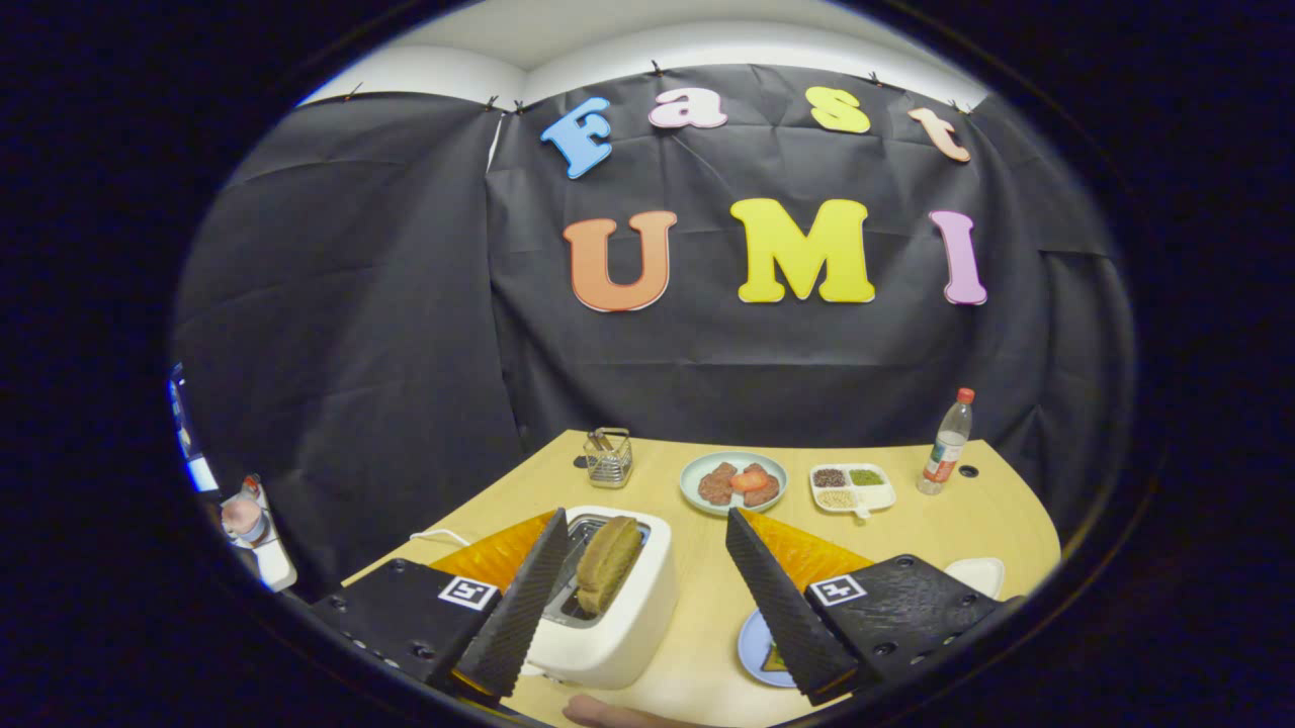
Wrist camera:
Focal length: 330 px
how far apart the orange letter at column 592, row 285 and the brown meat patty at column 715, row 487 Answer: ~64.9 cm
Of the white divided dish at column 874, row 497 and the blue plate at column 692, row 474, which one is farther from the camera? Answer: The blue plate, it's more distant.
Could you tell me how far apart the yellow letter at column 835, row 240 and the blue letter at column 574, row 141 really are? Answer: Roughly 84.3 cm in a straight line.
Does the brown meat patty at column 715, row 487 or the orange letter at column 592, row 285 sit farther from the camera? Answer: Farther: the orange letter
